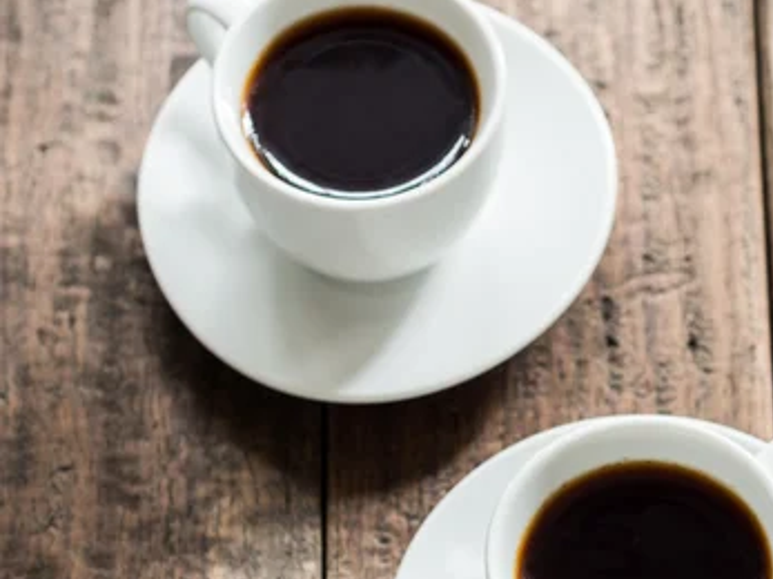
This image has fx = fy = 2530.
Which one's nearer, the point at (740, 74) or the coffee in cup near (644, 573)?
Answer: The nearer one is the coffee in cup near (644, 573).
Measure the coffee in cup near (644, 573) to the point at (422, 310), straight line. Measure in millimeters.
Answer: Approximately 100 millimetres.
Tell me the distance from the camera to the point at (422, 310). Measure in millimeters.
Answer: Approximately 645 millimetres.
